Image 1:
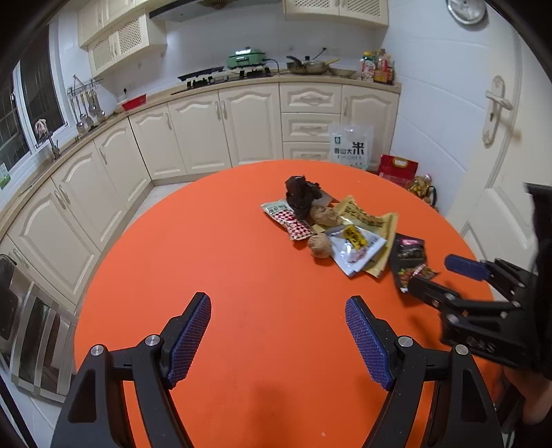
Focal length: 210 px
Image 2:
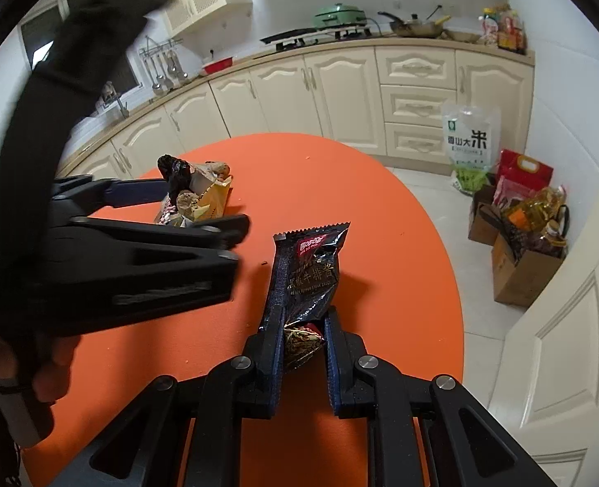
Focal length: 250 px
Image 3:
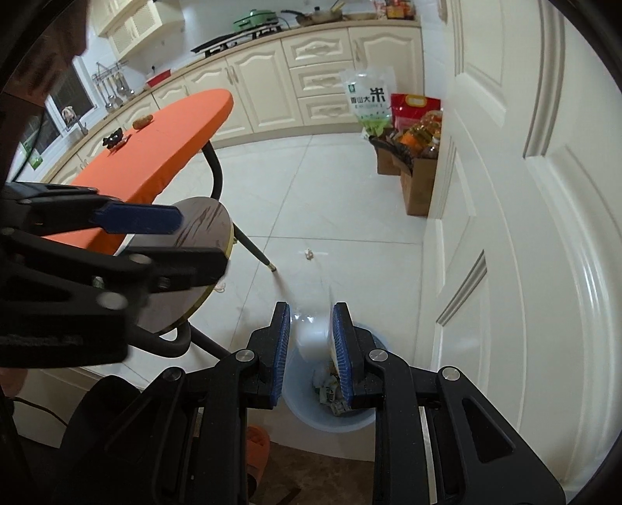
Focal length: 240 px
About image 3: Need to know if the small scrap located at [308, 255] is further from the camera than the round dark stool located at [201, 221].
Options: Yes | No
Yes
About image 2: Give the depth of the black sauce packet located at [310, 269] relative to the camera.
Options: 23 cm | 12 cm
12 cm
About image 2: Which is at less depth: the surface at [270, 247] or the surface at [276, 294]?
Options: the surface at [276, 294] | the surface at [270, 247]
the surface at [276, 294]
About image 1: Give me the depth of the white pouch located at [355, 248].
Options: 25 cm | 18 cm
25 cm
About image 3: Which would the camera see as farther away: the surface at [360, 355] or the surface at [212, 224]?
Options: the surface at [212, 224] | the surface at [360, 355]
the surface at [212, 224]
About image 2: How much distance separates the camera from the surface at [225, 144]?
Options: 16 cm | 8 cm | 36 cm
36 cm
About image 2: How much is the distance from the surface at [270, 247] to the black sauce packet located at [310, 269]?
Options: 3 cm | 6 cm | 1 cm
6 cm
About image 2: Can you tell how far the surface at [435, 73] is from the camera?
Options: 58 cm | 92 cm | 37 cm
92 cm
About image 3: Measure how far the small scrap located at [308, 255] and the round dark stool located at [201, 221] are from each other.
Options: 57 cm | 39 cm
57 cm
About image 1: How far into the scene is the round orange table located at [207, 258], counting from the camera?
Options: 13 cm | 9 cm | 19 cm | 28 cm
28 cm
